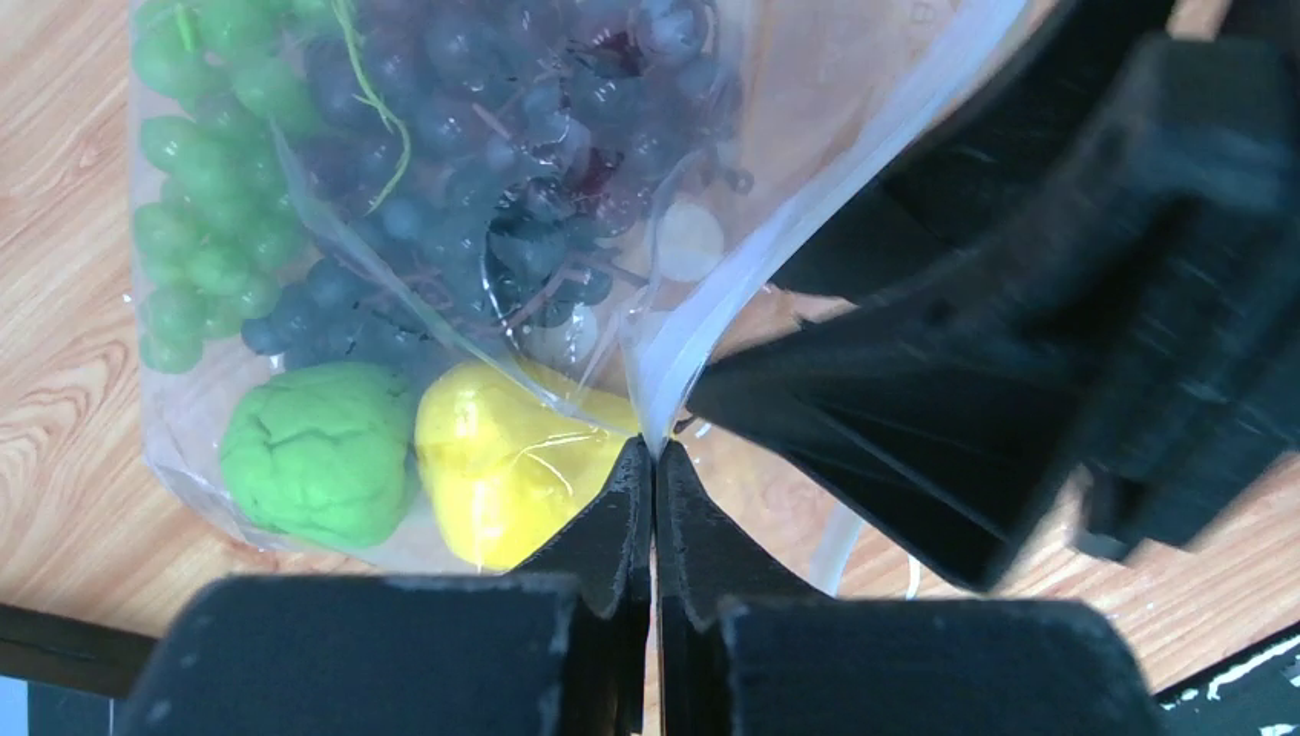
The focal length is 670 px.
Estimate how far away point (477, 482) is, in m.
0.207
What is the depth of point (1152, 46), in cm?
7.0
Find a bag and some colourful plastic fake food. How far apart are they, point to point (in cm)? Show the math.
Bag: at (476, 195), depth ≈ 19.6 cm
Colourful plastic fake food: at (318, 433), depth ≈ 21.3 cm
Offset across the image ≈ 9.1 cm
Depth offset = 21.3 - 19.6 = 1.7 cm
Straight-line distance = sqrt(offset across the image^2 + depth offset^2) = sqrt(9.1^2 + 1.7^2) = 9.3 cm
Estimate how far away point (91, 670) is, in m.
0.281
